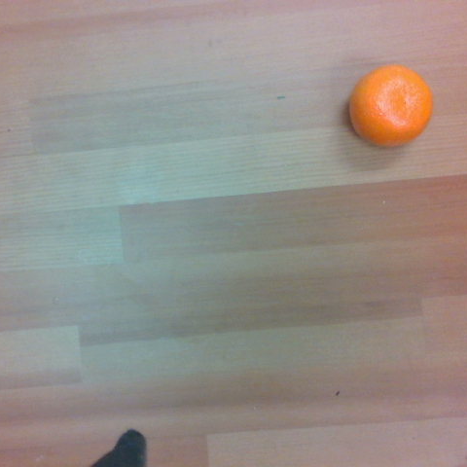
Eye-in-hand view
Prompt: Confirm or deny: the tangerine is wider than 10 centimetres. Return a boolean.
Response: false

